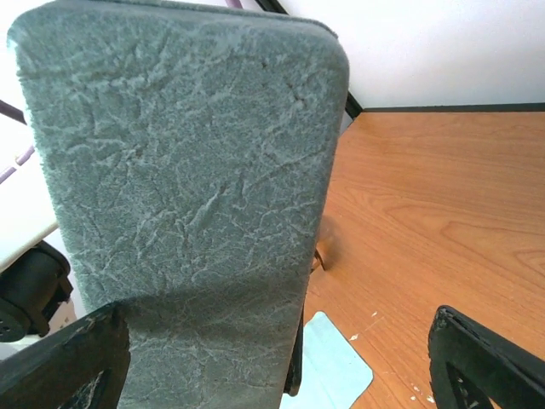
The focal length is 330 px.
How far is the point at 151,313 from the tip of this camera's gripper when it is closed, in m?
0.04

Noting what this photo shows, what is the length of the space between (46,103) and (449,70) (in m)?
0.60

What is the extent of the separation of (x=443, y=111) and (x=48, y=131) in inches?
25.24

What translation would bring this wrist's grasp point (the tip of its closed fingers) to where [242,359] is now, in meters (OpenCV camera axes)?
(-0.011, 0.018, 0.013)

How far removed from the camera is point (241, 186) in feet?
0.25

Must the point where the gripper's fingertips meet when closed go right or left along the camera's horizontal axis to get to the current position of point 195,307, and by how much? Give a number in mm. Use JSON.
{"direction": "left", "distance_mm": 24}

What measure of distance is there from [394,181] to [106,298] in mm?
527

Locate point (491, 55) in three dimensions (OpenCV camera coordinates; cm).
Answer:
(30.1, -20.1, 45.1)

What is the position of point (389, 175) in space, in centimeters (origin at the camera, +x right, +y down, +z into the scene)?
(20.1, -4.6, 57.1)

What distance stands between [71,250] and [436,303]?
37.6cm

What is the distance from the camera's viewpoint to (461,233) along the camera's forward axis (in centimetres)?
39.9

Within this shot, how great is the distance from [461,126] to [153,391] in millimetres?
562

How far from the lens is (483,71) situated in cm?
48.2

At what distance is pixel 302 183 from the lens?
0.07 metres

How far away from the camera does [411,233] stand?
1.484 feet

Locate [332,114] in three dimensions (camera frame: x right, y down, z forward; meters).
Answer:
(0.012, -0.018, 0.068)

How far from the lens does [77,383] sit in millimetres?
76

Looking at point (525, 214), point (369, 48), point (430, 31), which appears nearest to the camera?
point (525, 214)

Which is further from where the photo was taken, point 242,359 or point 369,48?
point 369,48

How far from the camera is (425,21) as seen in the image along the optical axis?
485 millimetres

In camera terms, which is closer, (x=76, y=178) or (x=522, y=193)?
(x=76, y=178)

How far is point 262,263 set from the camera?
0.09 m

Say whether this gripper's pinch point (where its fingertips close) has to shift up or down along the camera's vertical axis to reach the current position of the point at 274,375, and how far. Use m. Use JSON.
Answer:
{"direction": "down", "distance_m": 0.026}

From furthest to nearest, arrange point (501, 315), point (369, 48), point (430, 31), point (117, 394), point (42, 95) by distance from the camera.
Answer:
1. point (369, 48)
2. point (430, 31)
3. point (501, 315)
4. point (117, 394)
5. point (42, 95)

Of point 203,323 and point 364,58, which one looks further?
point 364,58

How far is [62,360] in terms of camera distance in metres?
0.07

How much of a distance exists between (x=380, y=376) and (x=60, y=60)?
395mm
